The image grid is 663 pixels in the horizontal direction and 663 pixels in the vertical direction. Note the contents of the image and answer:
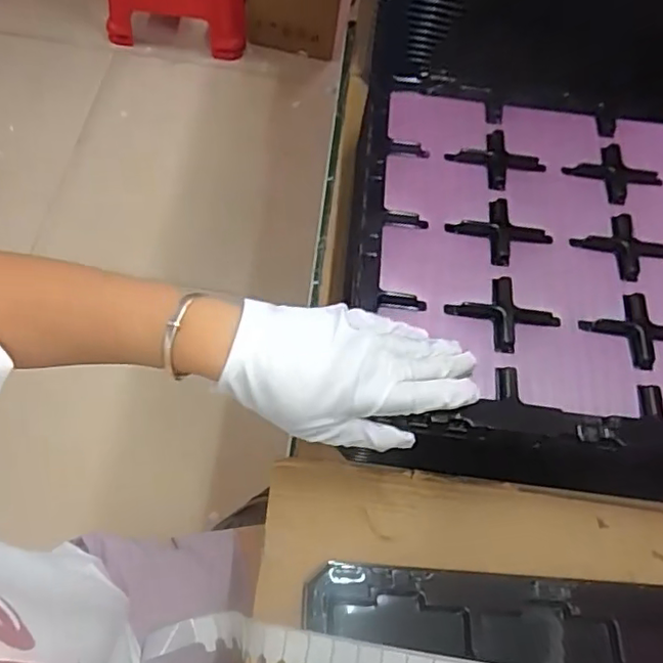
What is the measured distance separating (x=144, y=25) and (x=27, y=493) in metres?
1.203

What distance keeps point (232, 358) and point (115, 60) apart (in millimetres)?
1535

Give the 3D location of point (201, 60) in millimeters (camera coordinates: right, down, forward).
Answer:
(-353, -707, 1667)

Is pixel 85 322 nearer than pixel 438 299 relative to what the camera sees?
Yes

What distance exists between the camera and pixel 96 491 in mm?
1150

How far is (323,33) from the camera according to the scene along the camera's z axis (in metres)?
1.666

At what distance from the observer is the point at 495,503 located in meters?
0.468

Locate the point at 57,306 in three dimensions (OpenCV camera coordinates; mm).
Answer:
(-175, -15, 376)

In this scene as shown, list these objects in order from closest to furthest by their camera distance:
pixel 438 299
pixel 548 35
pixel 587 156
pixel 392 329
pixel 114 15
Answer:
1. pixel 392 329
2. pixel 438 299
3. pixel 587 156
4. pixel 548 35
5. pixel 114 15

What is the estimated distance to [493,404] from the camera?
43.0cm

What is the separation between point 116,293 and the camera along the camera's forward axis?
0.389 metres

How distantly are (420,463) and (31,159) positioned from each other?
174.8 cm

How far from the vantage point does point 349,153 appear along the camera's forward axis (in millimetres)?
660

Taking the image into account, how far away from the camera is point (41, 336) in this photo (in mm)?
379

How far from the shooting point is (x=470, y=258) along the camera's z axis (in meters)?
0.507

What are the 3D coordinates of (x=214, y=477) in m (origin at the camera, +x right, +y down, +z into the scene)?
(-0.231, 0.290, 1.144)

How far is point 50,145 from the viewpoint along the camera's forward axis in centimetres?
178.1

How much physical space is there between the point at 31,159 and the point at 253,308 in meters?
1.711

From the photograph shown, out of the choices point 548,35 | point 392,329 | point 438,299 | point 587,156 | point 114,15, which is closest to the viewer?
point 392,329

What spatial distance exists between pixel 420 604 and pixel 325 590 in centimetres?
6.7

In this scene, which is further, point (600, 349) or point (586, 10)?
point (586, 10)

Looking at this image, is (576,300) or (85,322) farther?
(576,300)

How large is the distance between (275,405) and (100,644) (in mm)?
206
